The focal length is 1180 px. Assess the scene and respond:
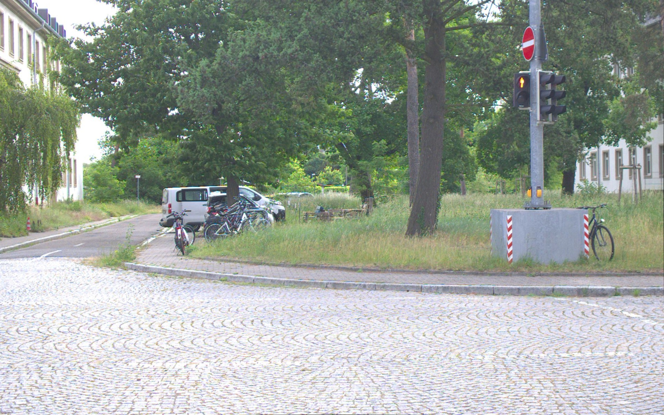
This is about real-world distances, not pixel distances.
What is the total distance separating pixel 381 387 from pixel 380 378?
0.29 metres

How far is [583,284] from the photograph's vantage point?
1828 cm

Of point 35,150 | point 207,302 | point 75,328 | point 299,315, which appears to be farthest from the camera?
point 35,150

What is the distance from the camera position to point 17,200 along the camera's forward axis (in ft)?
162

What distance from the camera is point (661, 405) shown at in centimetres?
841

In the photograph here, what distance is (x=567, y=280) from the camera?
19.0 m

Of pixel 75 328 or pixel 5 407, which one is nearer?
pixel 5 407

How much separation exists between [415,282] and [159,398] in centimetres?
1081

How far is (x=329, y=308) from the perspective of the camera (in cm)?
1486

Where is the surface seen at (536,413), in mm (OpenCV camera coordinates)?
(1399, 1412, 8029)

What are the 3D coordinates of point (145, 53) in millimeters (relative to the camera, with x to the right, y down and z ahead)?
(-6412, -5182, 41113)

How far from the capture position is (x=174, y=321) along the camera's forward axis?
539 inches

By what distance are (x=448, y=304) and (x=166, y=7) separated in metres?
24.9

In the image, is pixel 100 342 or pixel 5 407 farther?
pixel 100 342

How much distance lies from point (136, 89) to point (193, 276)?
1871 centimetres

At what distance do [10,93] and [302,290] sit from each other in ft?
112

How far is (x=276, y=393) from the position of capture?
889cm

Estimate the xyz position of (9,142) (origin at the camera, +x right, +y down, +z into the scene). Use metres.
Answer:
(-13.87, -2.62, 51.33)

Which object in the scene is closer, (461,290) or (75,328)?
(75,328)

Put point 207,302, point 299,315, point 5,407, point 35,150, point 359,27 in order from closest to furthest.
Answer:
point 5,407 < point 299,315 < point 207,302 < point 359,27 < point 35,150

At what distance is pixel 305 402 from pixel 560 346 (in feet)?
11.9

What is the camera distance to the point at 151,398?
347 inches

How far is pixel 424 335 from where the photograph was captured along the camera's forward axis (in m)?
12.2
